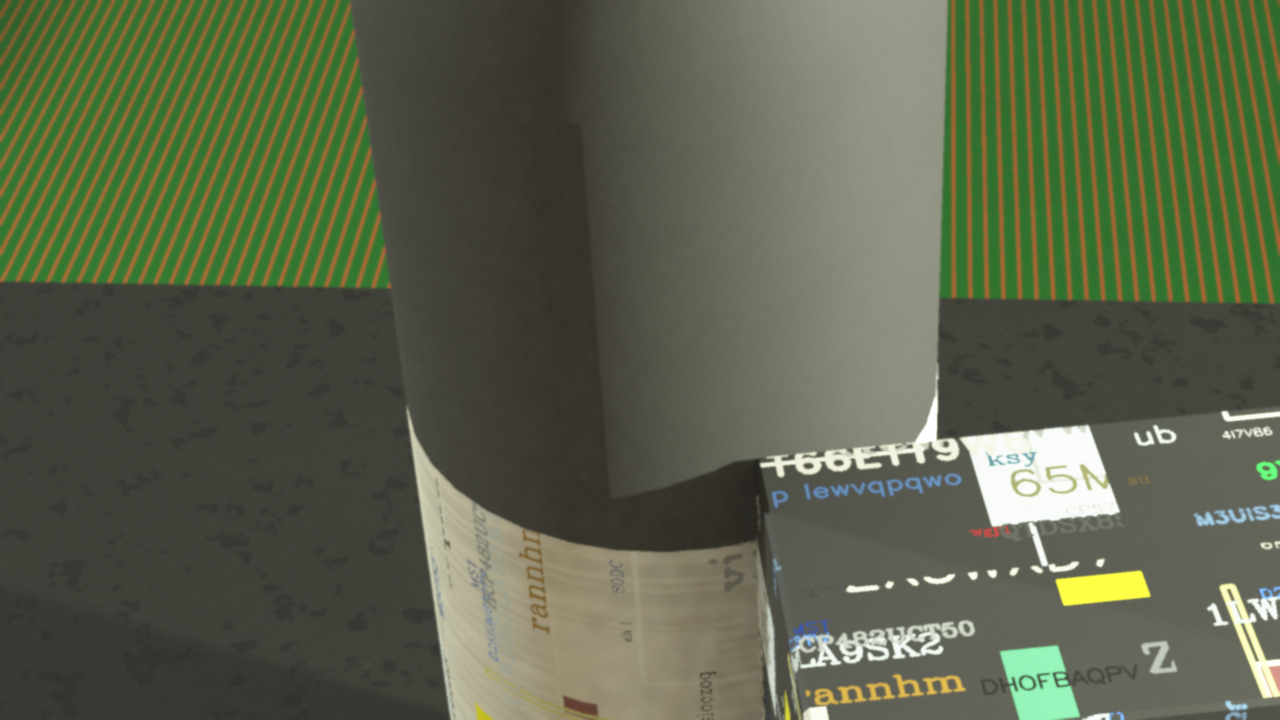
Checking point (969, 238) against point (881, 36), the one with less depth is point (881, 36).
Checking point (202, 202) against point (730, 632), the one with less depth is point (730, 632).
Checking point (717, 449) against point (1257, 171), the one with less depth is point (717, 449).
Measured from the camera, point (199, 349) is 0.681 m away.
